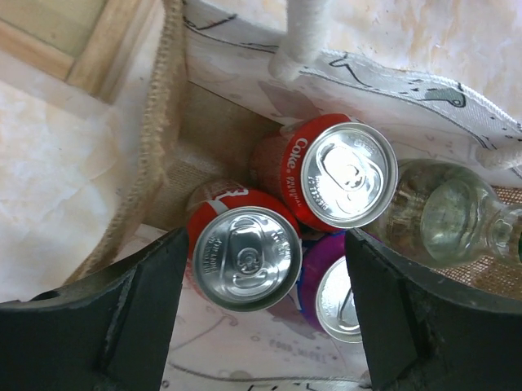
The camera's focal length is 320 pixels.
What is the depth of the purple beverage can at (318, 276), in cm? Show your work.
Physical size: about 5.2 cm
Edge pixels: (312, 238), (328, 334)
Size in the image = sqrt((328 - 312)^2 + (334 - 238)^2) = 97 px
Distance = focal length * physical size / size in the image = 320 * 5.2 / 97 = 17.2 cm
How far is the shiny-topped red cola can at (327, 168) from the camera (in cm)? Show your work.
Physical size: about 5.7 cm
Edge pixels: (292, 211), (364, 124)
Size in the image = sqrt((364 - 292)^2 + (211 - 124)^2) = 113 px
Distance = focal length * physical size / size in the image = 320 * 5.7 / 113 = 16.1 cm
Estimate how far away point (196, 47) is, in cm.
14.3
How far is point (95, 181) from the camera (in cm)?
23.9
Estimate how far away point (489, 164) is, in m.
0.154
